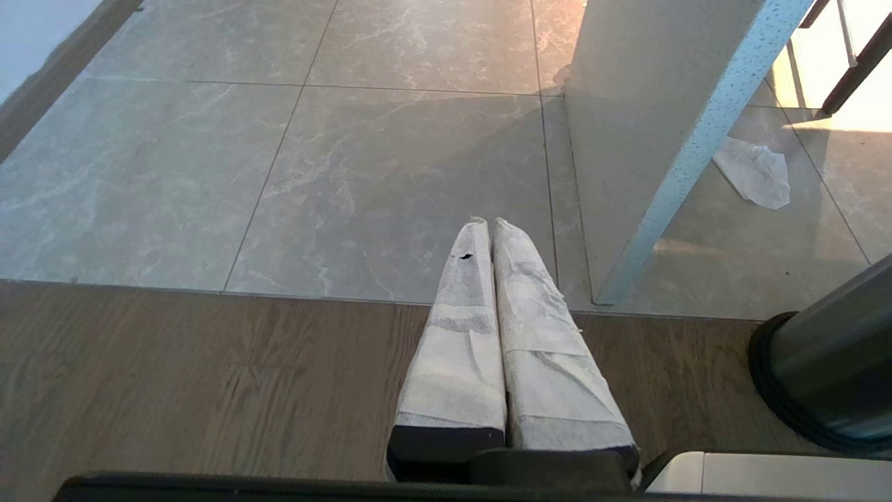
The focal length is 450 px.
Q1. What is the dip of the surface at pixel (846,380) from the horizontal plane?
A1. ~88°

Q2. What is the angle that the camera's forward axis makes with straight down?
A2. ~36°

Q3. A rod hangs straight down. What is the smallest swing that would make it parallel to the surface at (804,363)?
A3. ~4°

